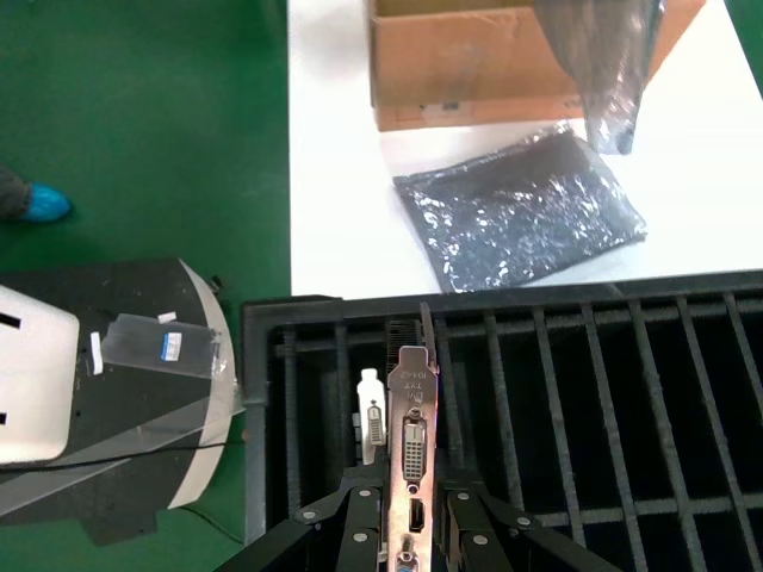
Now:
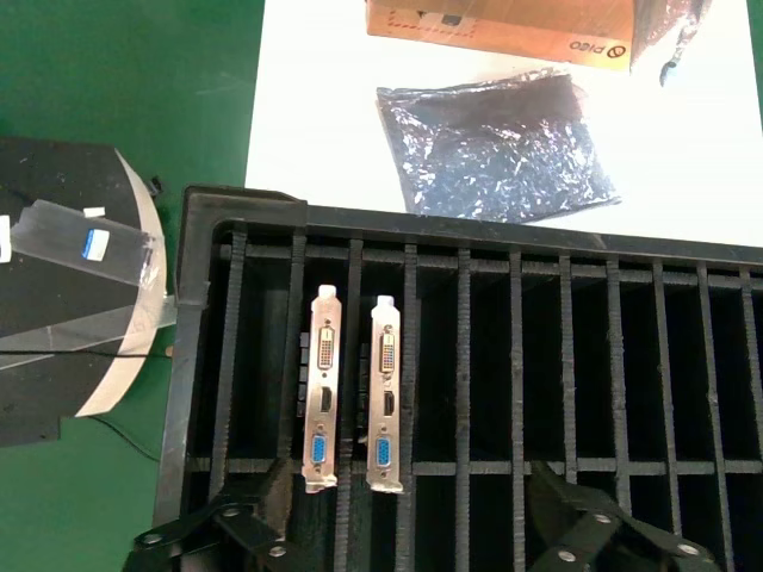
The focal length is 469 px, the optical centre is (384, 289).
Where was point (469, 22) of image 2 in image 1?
[466, 104]
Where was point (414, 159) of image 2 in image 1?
[436, 234]
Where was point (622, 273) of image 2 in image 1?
[647, 313]
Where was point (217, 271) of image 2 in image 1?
[274, 368]
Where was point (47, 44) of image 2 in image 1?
[117, 178]
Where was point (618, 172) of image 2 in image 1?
[635, 209]
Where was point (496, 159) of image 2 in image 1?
[513, 220]
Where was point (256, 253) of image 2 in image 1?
[306, 348]
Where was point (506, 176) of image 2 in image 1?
[525, 234]
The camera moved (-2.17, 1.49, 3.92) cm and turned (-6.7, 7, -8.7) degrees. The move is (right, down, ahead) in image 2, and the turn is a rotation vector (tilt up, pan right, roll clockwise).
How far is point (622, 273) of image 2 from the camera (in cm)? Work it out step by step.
In image 1: (647, 313)
Lens distortion: small
With the camera's turn undone = (647, 313) rotated by (6.7, -7, 8.7) degrees = (573, 291)
Parallax in x = 573 − 622 = -49 px
Pixels from centre = 573 − 384 = 189 px
Depth = (focal length × move right − pixels from centre × move ahead) / parallax = (469 × (-2.17) − 189 × 3.92) / (-49) = (-1017.73 − 740.88) / (-49) = -1758.61 / (-49) = 35.9 cm
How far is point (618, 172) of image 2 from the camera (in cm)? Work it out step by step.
In image 1: (635, 209)
Lens distortion: small
With the camera's turn undone = (635, 209) rotated by (6.7, -7, 8.7) degrees = (583, 191)
Parallax in x = 583 − 618 = -35 px
Pixels from centre = 583 − 384 = 199 px
Depth = (focal length × move right − pixels from centre × move ahead) / parallax = (469 × (-2.17) − 199 × 3.92) / (-35) = (-1017.73 − 780.08) / (-35) = -1797.81 / (-35) = 51.4 cm
